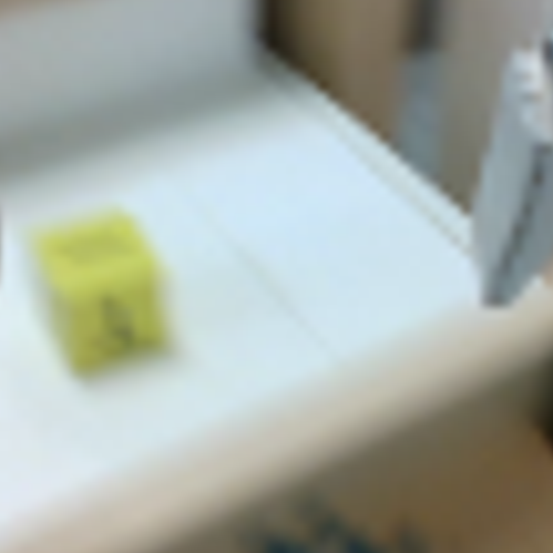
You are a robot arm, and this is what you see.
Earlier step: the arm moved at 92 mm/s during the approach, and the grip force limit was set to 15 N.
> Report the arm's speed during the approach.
The arm moved at 92 mm/s during the approach.
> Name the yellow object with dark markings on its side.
A cube
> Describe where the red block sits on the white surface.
The block on the white surface is yellow rather than red, and it sits on the left side of the view.
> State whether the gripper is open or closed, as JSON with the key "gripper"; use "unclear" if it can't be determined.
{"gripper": "unclear"}
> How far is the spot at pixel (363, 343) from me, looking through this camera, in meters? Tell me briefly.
Depth: 0.357 m.
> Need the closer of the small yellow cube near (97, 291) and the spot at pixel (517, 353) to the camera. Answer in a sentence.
Pretty sure it's the spot at pixel (517, 353).
